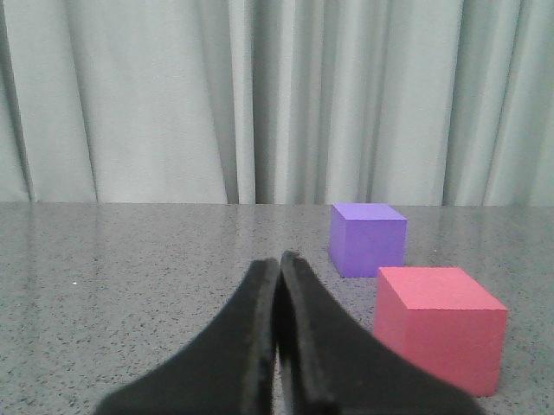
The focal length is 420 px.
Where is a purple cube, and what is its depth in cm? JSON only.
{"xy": [368, 231], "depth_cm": 40.9}
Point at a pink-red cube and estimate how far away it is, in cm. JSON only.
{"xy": [437, 317], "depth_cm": 24.5}
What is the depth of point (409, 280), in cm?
28.0
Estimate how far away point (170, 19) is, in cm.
60.7
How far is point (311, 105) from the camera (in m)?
0.675
